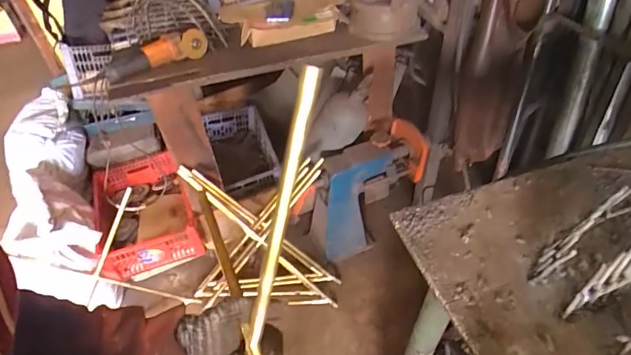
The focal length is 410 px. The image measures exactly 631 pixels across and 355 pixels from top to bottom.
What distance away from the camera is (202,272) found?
58.25 inches

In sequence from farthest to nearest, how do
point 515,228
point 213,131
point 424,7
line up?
point 213,131 > point 424,7 > point 515,228

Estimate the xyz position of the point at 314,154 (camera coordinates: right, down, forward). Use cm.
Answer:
(-0.3, -7.7, 137.3)

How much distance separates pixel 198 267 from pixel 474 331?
120.3 centimetres

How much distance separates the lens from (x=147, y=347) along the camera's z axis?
41.2 centimetres

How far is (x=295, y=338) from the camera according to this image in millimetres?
1313

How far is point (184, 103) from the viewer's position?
107.6 centimetres

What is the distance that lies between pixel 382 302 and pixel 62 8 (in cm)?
141.9

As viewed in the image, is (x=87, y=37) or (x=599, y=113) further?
(x=87, y=37)

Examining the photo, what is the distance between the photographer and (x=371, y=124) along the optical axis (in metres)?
1.407

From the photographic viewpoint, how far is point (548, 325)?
455 millimetres

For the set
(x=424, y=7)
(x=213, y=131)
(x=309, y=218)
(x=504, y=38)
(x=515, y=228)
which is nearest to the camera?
(x=515, y=228)

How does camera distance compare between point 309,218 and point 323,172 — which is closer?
point 323,172

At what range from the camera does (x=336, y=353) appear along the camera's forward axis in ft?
4.171

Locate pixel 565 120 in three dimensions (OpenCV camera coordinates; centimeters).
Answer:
(72.3, -16.6, 118.6)

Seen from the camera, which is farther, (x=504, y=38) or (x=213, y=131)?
(x=213, y=131)

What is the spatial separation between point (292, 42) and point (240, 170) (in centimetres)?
64.8

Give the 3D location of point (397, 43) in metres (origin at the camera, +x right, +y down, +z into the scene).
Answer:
(0.233, -0.381, 1.166)

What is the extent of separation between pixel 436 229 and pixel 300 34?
75.3 centimetres

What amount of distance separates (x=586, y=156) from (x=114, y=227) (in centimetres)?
121.3

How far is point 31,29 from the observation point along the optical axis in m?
1.590

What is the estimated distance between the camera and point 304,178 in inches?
50.21

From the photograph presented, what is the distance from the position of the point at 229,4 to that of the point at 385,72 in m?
0.523
